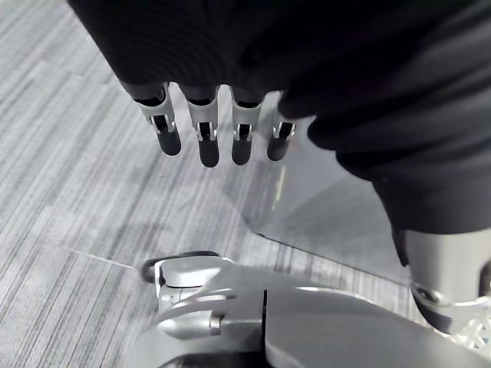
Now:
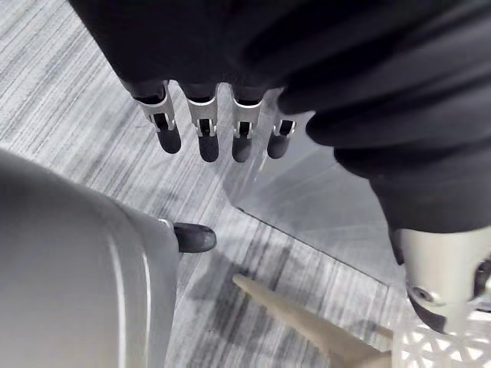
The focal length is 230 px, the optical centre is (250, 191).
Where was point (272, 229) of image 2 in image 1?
[292, 249]
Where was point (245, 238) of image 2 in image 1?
[269, 260]
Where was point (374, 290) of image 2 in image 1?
[396, 293]
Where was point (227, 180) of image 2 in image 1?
[245, 211]
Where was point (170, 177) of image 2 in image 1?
[195, 215]
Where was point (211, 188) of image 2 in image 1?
[232, 221]
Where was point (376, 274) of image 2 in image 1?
[395, 277]
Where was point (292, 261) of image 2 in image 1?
[316, 276]
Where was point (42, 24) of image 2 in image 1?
[69, 102]
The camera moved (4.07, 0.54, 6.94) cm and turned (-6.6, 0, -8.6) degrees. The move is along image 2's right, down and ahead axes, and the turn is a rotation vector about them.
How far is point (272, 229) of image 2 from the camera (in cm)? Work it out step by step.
Match in image 1: (292, 249)
Lens distortion: small
Corrected for the turn = (292, 249) rotated by (6.6, 0, 8.6) degrees = (284, 227)
Parallax in x = 284 - 272 = 12 px
Pixels from centre = 284 - 250 = 34 px
Depth = (focal length * move right - pixels from centre * move ahead) / parallax = (230 * 4.07 - 34 * 6.94) / 12 = (936.1 - 235.96) / 12 = 700.14 / 12 = 58.3 cm
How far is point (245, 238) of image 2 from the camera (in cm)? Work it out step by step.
Match in image 1: (269, 260)
Lens distortion: small
Corrected for the turn = (269, 260) rotated by (6.6, 0, 8.6) degrees = (260, 234)
Parallax in x = 260 - 245 = 15 px
Pixels from centre = 260 - 250 = 10 px
Depth = (focal length * move right - pixels from centre * move ahead) / parallax = (230 * 4.07 - 10 * 6.94) / 15 = (936.1 - 69.4) / 15 = 866.7 / 15 = 57.8 cm
